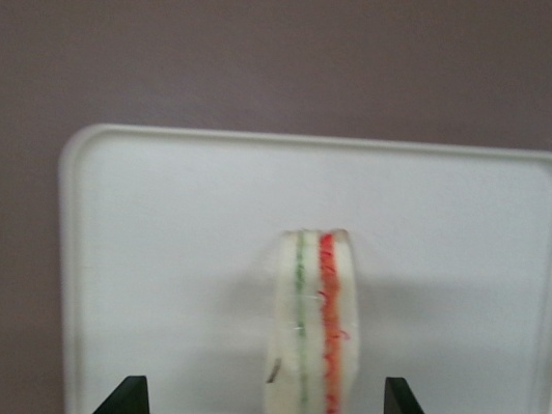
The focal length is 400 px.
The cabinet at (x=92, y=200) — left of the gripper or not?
The camera can't see the cabinet from here.
Where in the image do you see the sandwich, and how far from the camera (in inches)?
(x=311, y=342), 10 inches
